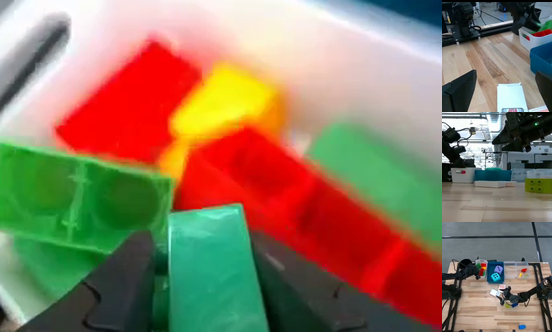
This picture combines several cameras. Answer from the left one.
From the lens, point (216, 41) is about 17.5 cm away.
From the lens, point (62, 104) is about 18.4 cm away.
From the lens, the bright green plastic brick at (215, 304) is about 8.3 cm away.
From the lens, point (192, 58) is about 19.1 cm away.
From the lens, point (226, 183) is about 12.9 cm away.
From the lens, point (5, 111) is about 16.6 cm away.
